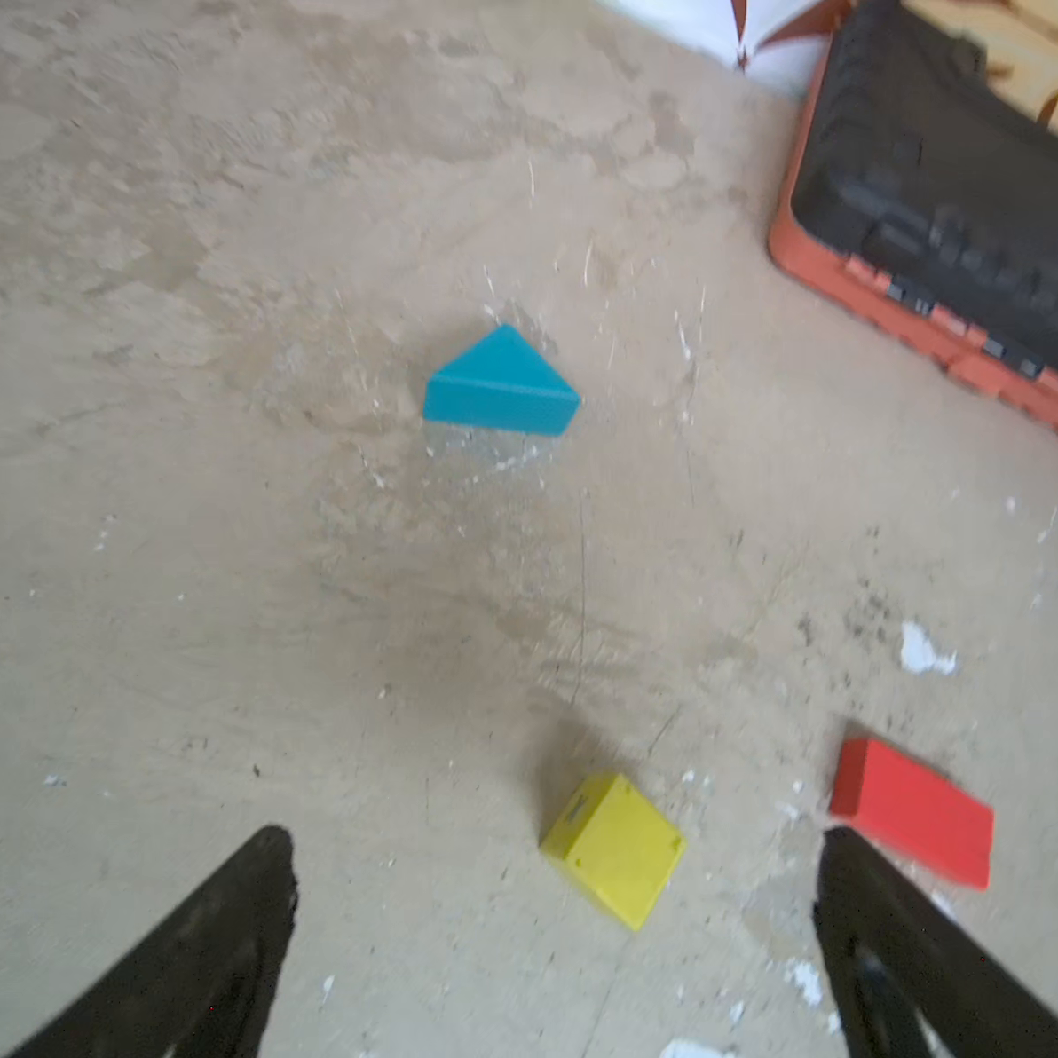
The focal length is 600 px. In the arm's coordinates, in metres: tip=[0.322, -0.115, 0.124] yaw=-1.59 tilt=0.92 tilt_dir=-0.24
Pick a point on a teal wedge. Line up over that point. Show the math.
Teal wedge: at (501, 382)
Going straight down, the gripper lands at: (452, 841)
Offset right in the image ≈ 0.003 m
Offset up in the image ≈ 0.144 m
Image right, in the arm's axes = (cos(yaw), sin(yaw)) = (cos(-1.59), sin(-1.59)) = (-0.019, -1.000)
Image up, in the arm's axes = (-sin(yaw), cos(yaw)) = (1.000, -0.019)
Move = offset right × image right + offset up × image up = 0.003 × (-0.019, -1.000) + 0.144 × (1.000, -0.019) = (0.144, -0.006) m
New position = tip + move = (0.322, -0.115) + (0.144, -0.006) = (0.466, -0.121) m
Length of the move = √(0.144² + (-0.006)²) = 0.144 m
Lined up before moving (within 0.02 m)? 0.144 ≥ 0.02, so no
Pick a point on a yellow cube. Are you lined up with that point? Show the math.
Yellow cube: at (616, 853)
Going straight down, the gripper lands at: (452, 841)
Offset right in the image ≈ 0.044 m
Offset up in the image ≈ -0.002 m
Image right, in the arm's axes = (cos(yaw), sin(yaw)) = (cos(-1.59), sin(-1.59)) = (-0.019, -1.000)
Image up, in the arm's axes = (-sin(yaw), cos(yaw)) = (1.000, -0.019)
Move = offset right × image right + offset up × image up = 0.044 × (-0.019, -1.000) + (-0.002) × (1.000, -0.019) = (-0.003, -0.044) m
New position = tip + move = (0.322, -0.115) + (-0.003, -0.044) = (0.319, -0.159) m
Length of the move = √((-0.003)² + (-0.044)²) = 0.044 m
Lined up (within 0.02 m)? 0.044 ≥ 0.02, so no
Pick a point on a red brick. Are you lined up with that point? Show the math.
Red brick: at (911, 810)
Going straight down, the gripper lands at: (452, 841)
Offset right in the image ≈ 0.169 m
Offset up in the image ≈ 0.008 m
Image right, in the arm's axes = (cos(yaw), sin(yaw)) = (cos(-1.59), sin(-1.59)) = (-0.019, -1.000)
Image up, in the arm's axes = (-sin(yaw), cos(yaw)) = (1.000, -0.019)
Move = offset right × image right + offset up × image up = 0.169 × (-0.019, -1.000) + 0.008 × (1.000, -0.019) = (0.005, -0.169) m
New position = tip + move = (0.322, -0.115) + (0.005, -0.169) = (0.327, -0.284) m
Length of the move = √(0.005² + (-0.169)²) = 0.169 m
Lined up (within 0.02 m)? 0.169 ≥ 0.02, so no
